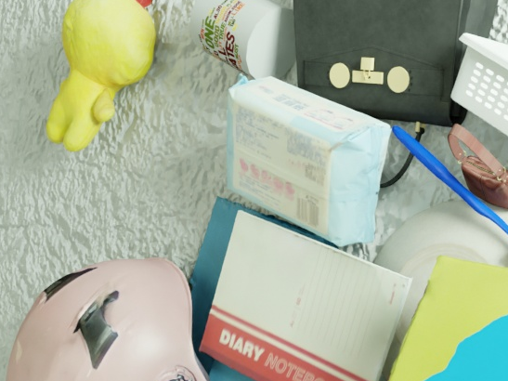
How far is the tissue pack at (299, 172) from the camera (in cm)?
80.0
